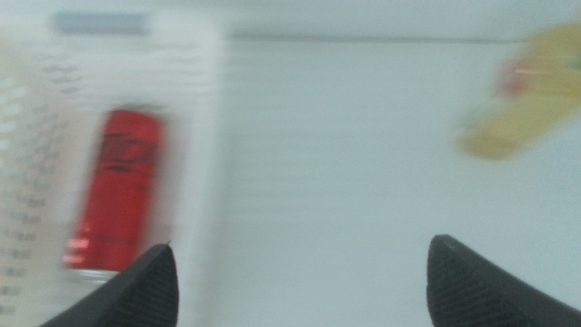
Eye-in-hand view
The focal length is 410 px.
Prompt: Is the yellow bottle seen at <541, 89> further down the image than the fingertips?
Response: No.

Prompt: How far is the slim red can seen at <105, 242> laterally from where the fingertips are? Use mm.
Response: It's 151 mm to the left.

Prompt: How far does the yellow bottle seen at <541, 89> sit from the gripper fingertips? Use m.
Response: 0.28 m, roughly.

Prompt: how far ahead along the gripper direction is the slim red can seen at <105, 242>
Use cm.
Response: Estimated 18 cm.

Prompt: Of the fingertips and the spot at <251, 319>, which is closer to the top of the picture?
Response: The fingertips are nearer the top of the picture than the spot at <251, 319>.

